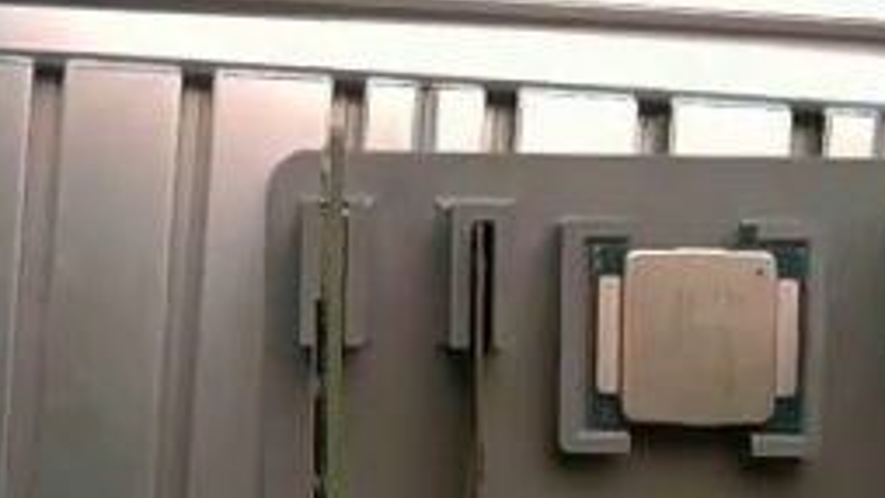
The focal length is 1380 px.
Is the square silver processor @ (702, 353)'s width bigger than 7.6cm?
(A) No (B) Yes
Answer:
A
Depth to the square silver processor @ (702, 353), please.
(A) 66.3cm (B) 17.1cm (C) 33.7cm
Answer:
C
